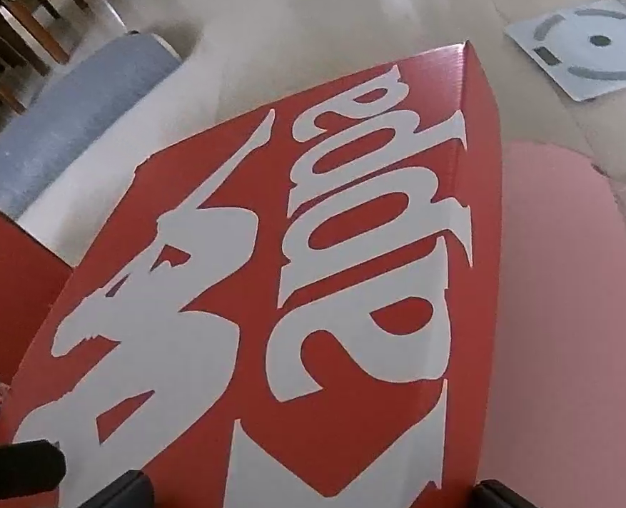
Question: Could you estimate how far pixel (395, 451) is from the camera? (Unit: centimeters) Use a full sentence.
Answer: The estimated depth of pixel (395, 451) from the camera is 10.3 centimeters.

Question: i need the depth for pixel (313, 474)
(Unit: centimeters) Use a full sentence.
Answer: The z-distance from the camera to pixel (313, 474) is 10.9 centimeters.

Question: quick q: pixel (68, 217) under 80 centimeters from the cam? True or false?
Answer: false

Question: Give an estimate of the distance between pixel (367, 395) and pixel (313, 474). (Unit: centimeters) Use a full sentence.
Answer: Going straight from pixel (367, 395) to pixel (313, 474) covers 2.2 centimeters.

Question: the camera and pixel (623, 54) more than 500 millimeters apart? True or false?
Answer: true

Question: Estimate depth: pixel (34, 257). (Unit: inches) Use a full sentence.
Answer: Relative to the camera, pixel (34, 257) sits at a depth of 16.6 inches.

